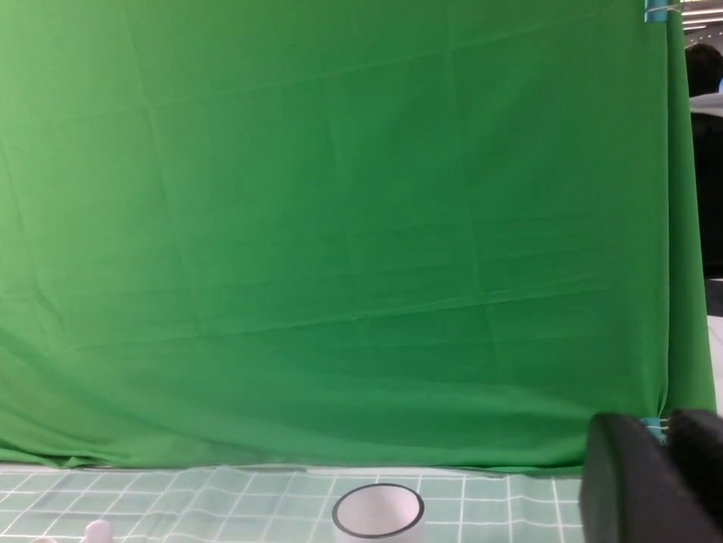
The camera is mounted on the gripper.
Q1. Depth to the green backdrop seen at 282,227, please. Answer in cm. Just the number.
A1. 73.7

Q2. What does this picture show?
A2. A white cup with a dark rim stands on a pale green checked cloth in front of a hanging green sheet, with dark gripper fingers at the lower right.

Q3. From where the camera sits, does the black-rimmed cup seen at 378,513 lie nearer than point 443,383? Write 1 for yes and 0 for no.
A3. 1

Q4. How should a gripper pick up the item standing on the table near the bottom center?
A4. Grip it gently around its sides and keep it upright as you lift.

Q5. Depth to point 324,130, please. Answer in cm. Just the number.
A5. 69.7

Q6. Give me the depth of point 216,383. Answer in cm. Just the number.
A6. 80.2

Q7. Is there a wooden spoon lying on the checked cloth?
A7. No, there is no wooden spoon in view.

